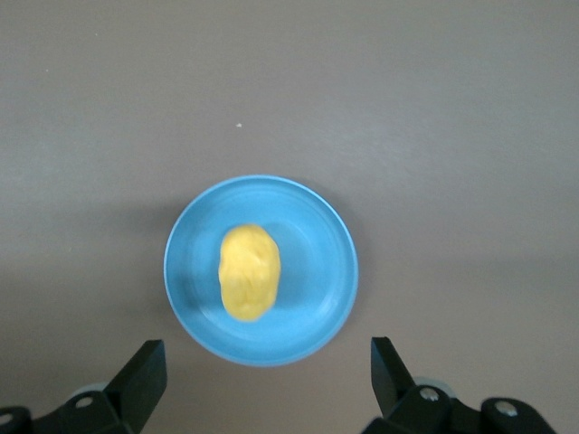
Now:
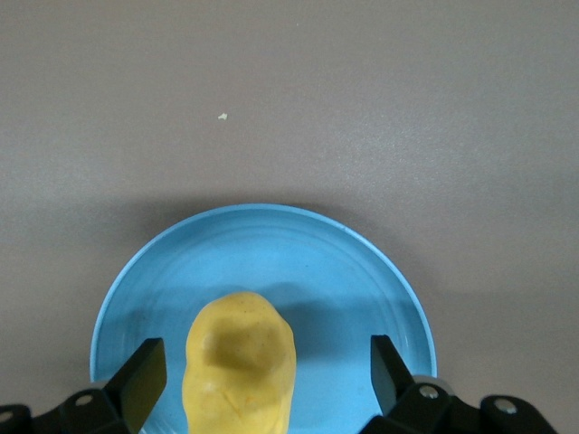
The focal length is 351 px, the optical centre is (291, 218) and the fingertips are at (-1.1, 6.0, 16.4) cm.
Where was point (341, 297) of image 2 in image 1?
[307, 232]
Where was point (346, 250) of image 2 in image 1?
[310, 203]
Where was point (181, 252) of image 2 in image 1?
[213, 205]
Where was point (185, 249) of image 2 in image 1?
[216, 202]
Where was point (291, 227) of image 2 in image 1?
[279, 189]
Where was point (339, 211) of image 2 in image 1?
[307, 181]
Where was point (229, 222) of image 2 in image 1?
[242, 186]
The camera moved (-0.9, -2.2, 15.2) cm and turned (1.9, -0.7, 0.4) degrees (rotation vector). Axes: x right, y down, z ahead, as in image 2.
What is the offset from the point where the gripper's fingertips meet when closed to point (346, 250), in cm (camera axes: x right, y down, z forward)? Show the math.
Same point in image 1: (310, 203)
Lens distortion: small
Without the rotation = (310, 203) rotated by (-1.9, 0.7, -0.4) degrees = (314, 214)
Shift in y = 214 − 250 = -36 px
Pixels from centre = 214 − 218 = -4 px
Depth = (focal length × move down − pixels from centre × move ahead) ÷ shift = (351 × (-2.2) − (-4) × 15.2) ÷ (-36) = (-772.2 − (-60.8)) ÷ (-36) = -711.4 ÷ (-36) = 19.8 cm
Right of the camera = (x − centre x) × depth ÷ focal length = (346 − 291) × 19.8 ÷ 351 = 3.1 cm
Down from the camera = (y − centre y) × depth ÷ focal length = (250 − 218) × 19.8 ÷ 351 = 1.8 cm
From the fingertips = (right, down, depth) − fingertips = (3.1, 1.8, 19.8) − (-1.1, 6.0, 16.4) = (4.2, -4.2, 3.4) cm
Between the fingers? no
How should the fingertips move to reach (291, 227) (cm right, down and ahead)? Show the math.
Same point in image 1: (279, 189)
Lens distortion: small
Without the rotation = (279, 189) rotated by (-1.9, 0.7, -0.4) degrees = (283, 201)
Shift in y = 201 − 227 = -26 px
Pixels from centre = 201 − 218 = -17 px
Depth = (focal length × move down − pixels from centre × move ahead) ÷ shift = (351 × (-2.2) − (-17) × 15.2) ÷ (-26) = (-772.2 − (-258.4)) ÷ (-26) = -513.8 ÷ (-26) = 19.8 cm
Right of the camera = (x − centre x) × depth ÷ focal length = (291 − 291) × 19.8 ÷ 351 = 0.0 cm
Down from the camera = (y − centre y) × depth ÷ focal length = (227 − 218) × 19.8 ÷ 351 = 0.5 cm
From the fingertips = (right, down, depth) − fingertips = (0.0, 0.5, 19.8) − (-1.1, 6.0, 16.4) = (1.1, -5.5, 3.4) cm
Between the fingers? no
